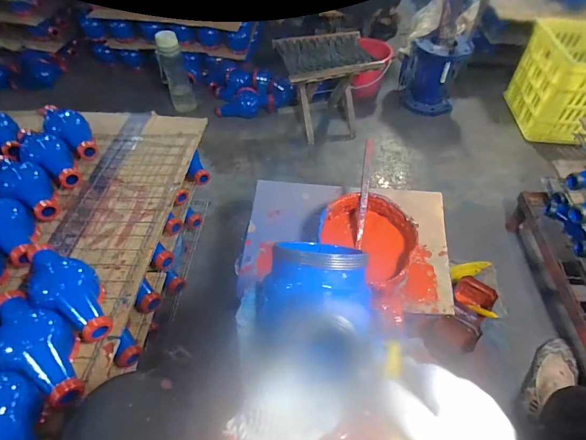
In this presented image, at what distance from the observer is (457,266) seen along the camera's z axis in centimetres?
86.5

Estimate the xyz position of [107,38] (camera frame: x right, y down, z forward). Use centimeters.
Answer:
(-69.3, -68.2, 139.0)

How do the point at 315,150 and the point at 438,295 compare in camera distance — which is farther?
the point at 315,150

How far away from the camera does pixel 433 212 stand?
2.182 feet

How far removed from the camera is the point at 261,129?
4.189 ft

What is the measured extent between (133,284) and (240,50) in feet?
3.377

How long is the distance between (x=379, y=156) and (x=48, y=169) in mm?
901

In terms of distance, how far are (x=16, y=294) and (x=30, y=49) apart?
1.186m

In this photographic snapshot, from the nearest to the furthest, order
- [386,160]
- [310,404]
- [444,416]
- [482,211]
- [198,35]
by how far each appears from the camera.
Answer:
1. [444,416]
2. [310,404]
3. [482,211]
4. [386,160]
5. [198,35]

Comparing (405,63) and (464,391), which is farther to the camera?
(405,63)

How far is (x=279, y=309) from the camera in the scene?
0.950ft

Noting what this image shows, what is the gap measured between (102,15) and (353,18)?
0.968 m

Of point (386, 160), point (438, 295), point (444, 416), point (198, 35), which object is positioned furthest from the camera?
point (198, 35)

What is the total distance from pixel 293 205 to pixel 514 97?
3.684 ft

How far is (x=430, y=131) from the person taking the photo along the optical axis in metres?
1.268

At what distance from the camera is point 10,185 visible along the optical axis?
0.722 metres

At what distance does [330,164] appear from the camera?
1200 mm

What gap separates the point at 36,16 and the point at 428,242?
156.2cm

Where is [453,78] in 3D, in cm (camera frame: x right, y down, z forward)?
(60.7, -53.5, 129.0)

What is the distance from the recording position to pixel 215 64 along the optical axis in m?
1.428

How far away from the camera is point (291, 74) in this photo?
102.3cm

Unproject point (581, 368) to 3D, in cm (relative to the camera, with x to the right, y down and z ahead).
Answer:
(63.6, 32.7, 73.1)
